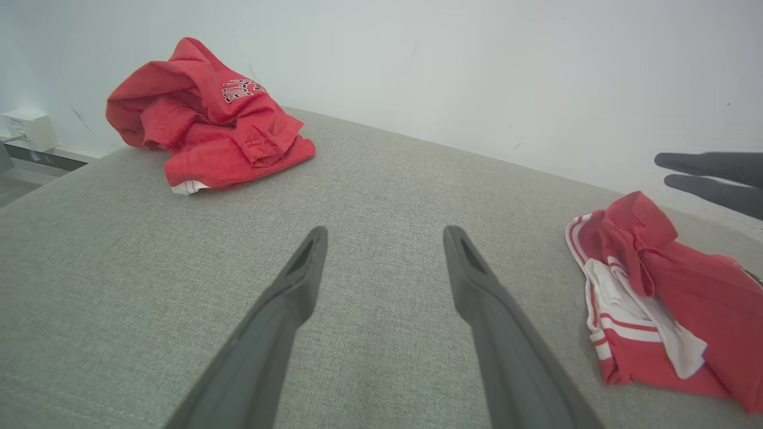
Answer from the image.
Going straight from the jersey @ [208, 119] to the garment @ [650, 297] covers 43.0 cm.
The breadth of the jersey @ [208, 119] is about 13.7 cm.
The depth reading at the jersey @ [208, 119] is 27.7 cm.
